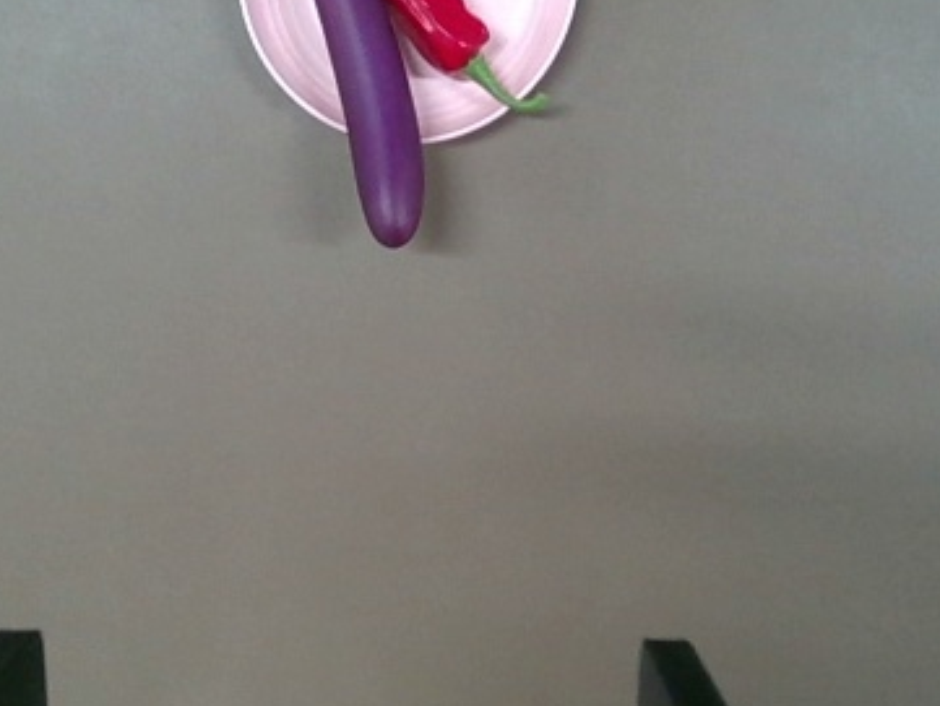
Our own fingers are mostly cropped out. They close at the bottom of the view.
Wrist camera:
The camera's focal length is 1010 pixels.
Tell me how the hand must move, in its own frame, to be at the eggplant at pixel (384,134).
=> 0.1 in to the left / 5.0 in up / 16.0 in forward
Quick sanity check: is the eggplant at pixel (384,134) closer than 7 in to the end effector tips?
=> No
